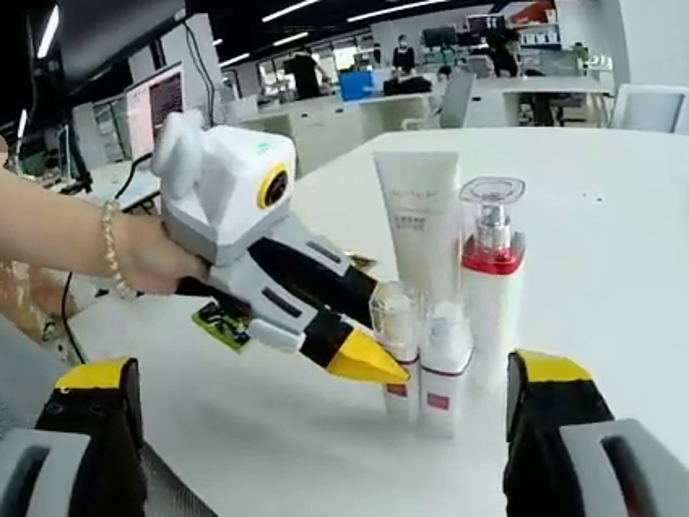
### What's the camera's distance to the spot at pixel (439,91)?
2.350 m

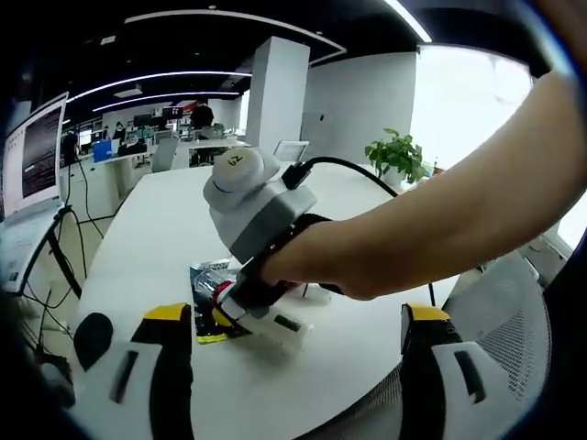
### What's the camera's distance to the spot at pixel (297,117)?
2.949 m

